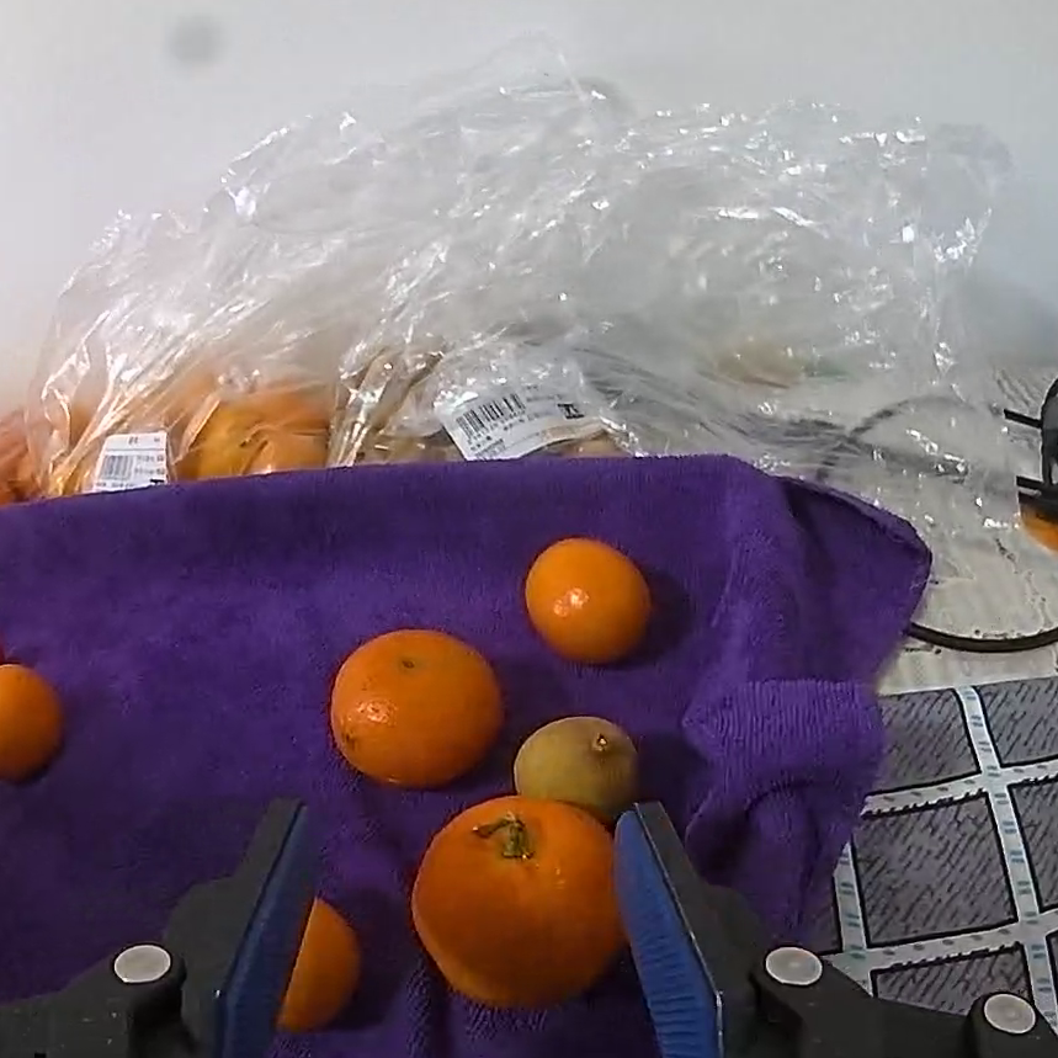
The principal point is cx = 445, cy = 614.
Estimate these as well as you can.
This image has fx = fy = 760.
Using a camera-centered coordinate system with x right, y down, z forward, where is the small orange citrus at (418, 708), in centimetres?

-1.0, 1.9, 17.3

